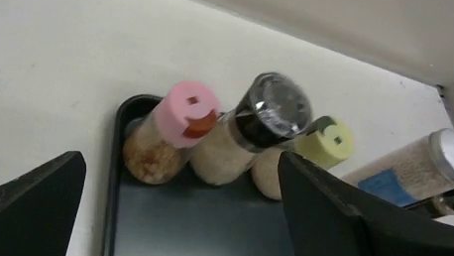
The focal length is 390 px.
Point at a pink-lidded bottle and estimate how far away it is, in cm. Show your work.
Location: (158, 147)
Edge pixels: (150, 112), (190, 150)
Size in pixels = sqrt((190 - 150)^2 + (150 - 112)^2) = 55 px
Physical size ≈ 4.7 cm
Depth = focal length * physical size / size in pixels = 390 * 4.7 / 55 = 33.3 cm
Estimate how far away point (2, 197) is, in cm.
9.6
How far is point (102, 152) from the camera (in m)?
0.378
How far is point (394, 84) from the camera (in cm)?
68.5
